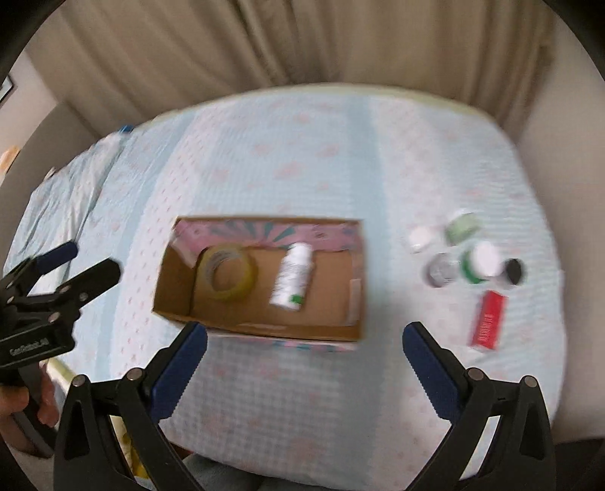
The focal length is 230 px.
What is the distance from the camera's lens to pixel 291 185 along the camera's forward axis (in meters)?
0.428

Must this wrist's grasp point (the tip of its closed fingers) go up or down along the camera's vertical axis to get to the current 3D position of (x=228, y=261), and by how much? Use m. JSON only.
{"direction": "up", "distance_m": 0.030}

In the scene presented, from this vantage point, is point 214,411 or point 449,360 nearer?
point 449,360

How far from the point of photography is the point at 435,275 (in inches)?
12.35

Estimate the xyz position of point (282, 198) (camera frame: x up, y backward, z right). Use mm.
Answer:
(109, -420, -35)

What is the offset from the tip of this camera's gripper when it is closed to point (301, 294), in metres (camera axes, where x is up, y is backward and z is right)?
(-0.015, -0.192, 0.000)

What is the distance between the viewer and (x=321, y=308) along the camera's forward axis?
33.8 cm

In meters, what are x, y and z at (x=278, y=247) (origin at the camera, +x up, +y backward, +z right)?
(0.015, -0.371, -0.036)

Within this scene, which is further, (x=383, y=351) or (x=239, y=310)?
(x=239, y=310)

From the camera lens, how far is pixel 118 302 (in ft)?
1.280

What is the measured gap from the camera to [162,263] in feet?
1.047

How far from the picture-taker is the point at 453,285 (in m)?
0.320

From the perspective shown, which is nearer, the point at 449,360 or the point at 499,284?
the point at 449,360

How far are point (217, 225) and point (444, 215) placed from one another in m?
0.390

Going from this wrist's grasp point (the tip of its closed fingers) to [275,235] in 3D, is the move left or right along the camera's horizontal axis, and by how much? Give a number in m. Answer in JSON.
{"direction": "left", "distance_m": 0.039}

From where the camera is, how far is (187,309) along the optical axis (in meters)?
0.358

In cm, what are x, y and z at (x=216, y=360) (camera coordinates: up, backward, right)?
(-16.6, -32.8, -13.5)

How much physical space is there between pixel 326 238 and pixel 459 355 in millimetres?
281

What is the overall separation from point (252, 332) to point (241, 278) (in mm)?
117

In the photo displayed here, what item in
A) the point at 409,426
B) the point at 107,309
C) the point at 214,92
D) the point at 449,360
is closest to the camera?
the point at 449,360

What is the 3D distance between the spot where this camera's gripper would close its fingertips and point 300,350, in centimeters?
21.5

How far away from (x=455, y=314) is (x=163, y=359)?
14.97 inches

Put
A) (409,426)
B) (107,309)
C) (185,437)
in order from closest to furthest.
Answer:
1. (409,426)
2. (185,437)
3. (107,309)

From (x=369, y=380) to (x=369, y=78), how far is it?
0.768 metres

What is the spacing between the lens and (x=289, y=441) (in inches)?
10.45

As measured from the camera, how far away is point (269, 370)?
0.314 m

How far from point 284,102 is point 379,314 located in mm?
578
